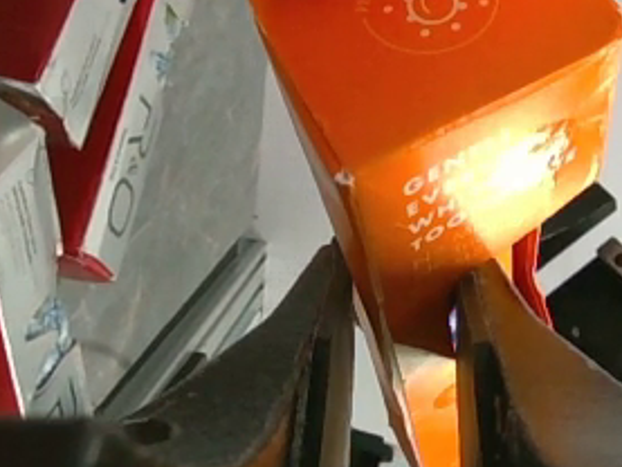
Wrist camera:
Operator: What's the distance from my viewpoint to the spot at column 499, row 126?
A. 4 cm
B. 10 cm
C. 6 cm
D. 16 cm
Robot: B
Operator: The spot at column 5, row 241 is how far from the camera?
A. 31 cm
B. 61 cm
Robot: A
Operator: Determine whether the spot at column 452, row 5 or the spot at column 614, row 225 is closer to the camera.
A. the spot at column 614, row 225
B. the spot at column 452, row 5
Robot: B
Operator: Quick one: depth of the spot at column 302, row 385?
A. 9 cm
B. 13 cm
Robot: A
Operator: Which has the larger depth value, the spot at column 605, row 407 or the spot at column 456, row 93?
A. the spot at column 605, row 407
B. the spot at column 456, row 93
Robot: B
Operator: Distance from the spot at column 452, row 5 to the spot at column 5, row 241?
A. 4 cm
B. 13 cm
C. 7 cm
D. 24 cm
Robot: D
